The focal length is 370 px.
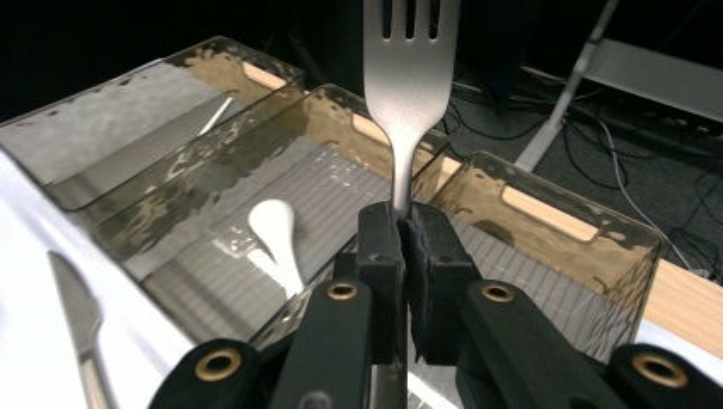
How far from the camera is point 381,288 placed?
75 mm

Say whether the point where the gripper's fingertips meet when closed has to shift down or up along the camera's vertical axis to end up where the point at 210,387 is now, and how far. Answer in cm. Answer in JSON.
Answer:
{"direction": "down", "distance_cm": 1.9}

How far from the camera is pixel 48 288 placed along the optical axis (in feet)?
1.037

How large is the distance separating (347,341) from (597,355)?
275 mm

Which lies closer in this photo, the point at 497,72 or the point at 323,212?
the point at 323,212

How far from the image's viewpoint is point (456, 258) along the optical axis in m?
0.075

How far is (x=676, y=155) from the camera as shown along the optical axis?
1.469 meters

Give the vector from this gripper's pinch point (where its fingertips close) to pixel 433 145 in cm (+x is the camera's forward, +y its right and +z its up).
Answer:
(23.4, 5.9, 6.2)

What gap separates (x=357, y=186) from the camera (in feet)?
1.308

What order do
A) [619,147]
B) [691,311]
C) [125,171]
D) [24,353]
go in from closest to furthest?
[24,353], [691,311], [125,171], [619,147]

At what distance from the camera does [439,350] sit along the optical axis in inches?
2.97

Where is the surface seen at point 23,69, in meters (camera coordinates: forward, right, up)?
(0.499, -0.458, 0.184)

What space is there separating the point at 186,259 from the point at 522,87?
183.2 centimetres

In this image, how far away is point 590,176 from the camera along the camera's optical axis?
4.564 ft

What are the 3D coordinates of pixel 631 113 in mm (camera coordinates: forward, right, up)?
(1651, 1216, 411)

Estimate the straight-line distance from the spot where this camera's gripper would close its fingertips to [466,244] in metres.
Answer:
0.258

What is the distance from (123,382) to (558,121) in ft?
5.401

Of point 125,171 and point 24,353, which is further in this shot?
point 125,171

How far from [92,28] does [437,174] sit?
0.581 metres

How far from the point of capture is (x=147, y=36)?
2.131 ft

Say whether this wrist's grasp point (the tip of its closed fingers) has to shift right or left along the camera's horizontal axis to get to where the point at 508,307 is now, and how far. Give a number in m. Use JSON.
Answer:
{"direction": "right", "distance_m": 0.017}

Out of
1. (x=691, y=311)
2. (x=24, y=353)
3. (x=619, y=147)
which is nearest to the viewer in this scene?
(x=24, y=353)

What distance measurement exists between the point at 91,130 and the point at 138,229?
0.527 ft

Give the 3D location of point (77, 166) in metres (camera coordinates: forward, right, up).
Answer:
(0.404, -0.311, 0.042)

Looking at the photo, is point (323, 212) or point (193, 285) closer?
point (193, 285)

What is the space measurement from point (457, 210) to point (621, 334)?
175mm

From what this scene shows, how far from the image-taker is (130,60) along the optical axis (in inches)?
24.66
